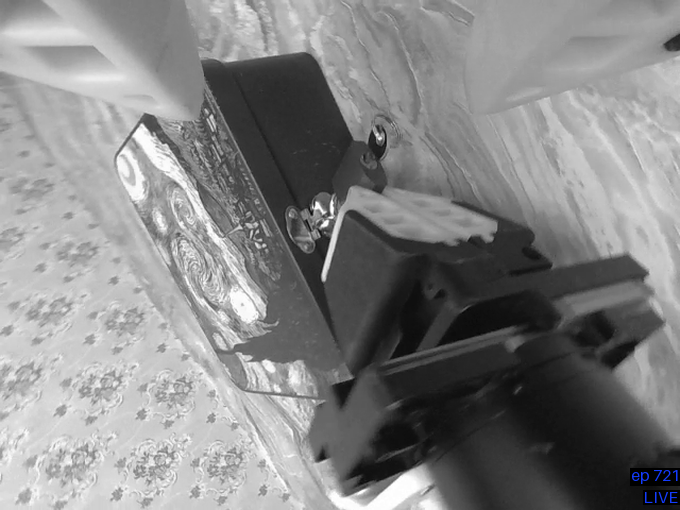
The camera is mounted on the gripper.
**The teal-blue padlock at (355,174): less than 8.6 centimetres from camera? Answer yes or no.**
No

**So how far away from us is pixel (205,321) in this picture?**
27.1 centimetres

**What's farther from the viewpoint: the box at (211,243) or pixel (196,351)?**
Pixel (196,351)

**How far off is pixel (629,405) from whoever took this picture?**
9.3 centimetres

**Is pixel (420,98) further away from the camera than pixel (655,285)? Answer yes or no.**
Yes

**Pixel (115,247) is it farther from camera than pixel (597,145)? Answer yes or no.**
Yes

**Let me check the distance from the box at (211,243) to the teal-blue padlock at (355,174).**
9.5 centimetres

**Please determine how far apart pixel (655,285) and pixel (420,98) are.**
12.6 centimetres

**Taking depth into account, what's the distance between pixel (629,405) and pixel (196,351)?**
50.5 centimetres

